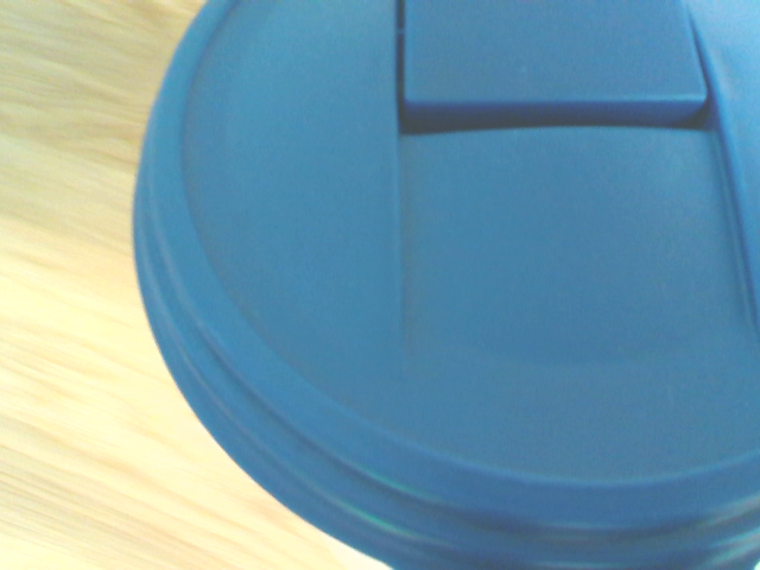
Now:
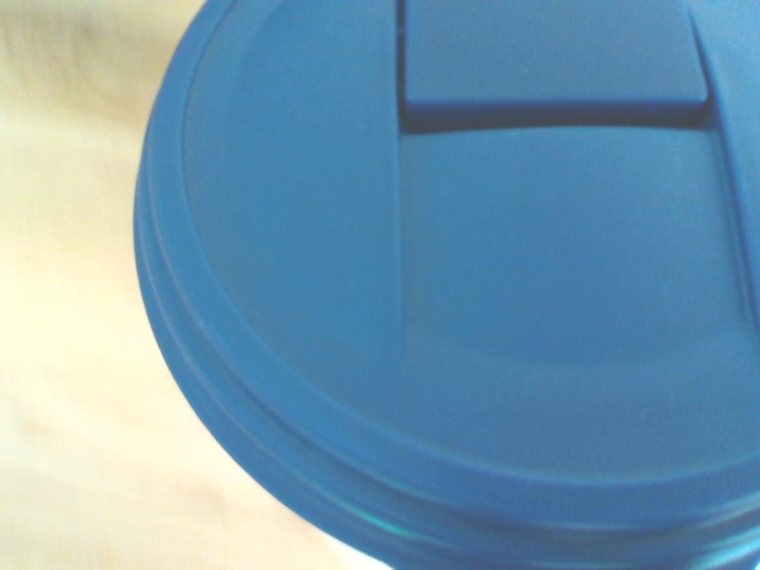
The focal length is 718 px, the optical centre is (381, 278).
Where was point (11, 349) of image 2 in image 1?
[140, 353]
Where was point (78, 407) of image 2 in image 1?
[182, 414]
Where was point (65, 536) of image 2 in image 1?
[138, 531]
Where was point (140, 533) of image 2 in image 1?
[206, 544]
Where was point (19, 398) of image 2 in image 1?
[134, 395]
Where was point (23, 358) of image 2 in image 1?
[148, 362]
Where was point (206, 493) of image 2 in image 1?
[275, 518]
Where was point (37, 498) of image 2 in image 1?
[123, 489]
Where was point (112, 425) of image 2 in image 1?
[207, 436]
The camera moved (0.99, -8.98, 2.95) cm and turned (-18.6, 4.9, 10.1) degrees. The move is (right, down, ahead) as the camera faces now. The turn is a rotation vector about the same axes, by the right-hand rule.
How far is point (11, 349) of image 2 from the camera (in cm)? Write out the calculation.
Same point in image 1: (140, 353)
Lens distortion: small
Without the rotation = (140, 353) rotated by (18.6, -4.9, -10.1) degrees = (63, 166)
Parallax in y = 166 - 349 = -183 px
Pixels from centre = 166 - 278 = -112 px
Depth = (focal length × move down - pixels from centre × move ahead) / parallax = (718 × (-8.98) - (-112) × 2.95) / (-183) = (-6447.64 - (-330.4)) / (-183) = -6117.24 / (-183) = 33.4 cm
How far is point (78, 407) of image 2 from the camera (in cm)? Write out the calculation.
Same point in image 1: (182, 414)
Lens distortion: small
Without the rotation = (182, 414) rotated by (18.6, -4.9, -10.1) degrees = (125, 219)
Parallax in y = 219 - 407 = -188 px
Pixels from centre = 219 - 278 = -59 px
Depth = (focal length × move down - pixels from centre × move ahead) / parallax = (718 × (-8.98) - (-59) × 2.95) / (-188) = (-6447.64 - (-174.05)) / (-188) = -6273.59 / (-188) = 33.4 cm
